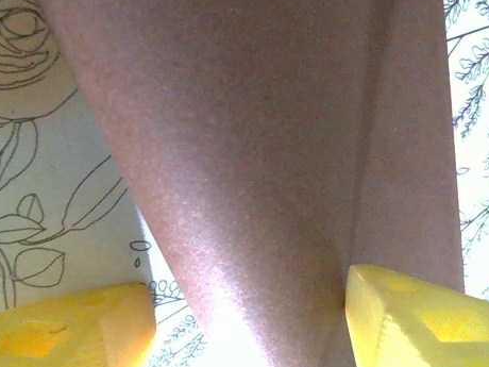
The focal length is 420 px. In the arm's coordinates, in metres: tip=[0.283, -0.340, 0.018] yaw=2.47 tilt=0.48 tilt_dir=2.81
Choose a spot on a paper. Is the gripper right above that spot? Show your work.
Paper: at (252, 94)
Where the gripper would land: (242, 288)
Error right in the image ≈ 0.003 m
Error up in the image ≈ 0.045 m
Image right, in the arm's axes = (cos(yaw), sin(yaw)) = (cos(2.47), sin(2.47)) = (-0.783, 0.622)
Image up, in the arm's axes = (-sin(yaw), cos(yaw)) = (-0.622, -0.783)
Move = error right × image right + error up × image up = 0.003 × (-0.783, 0.622) + 0.045 × (-0.622, -0.783) = (-0.030, -0.033) m
New position = tip + move = (0.283, -0.340) + (-0.030, -0.033) = (0.253, -0.373) m
Length of the move = √((-0.030)² + (-0.033)²) = 0.045 m
Lined up (within 0.02 m)? 0.045 ≥ 0.02, so no
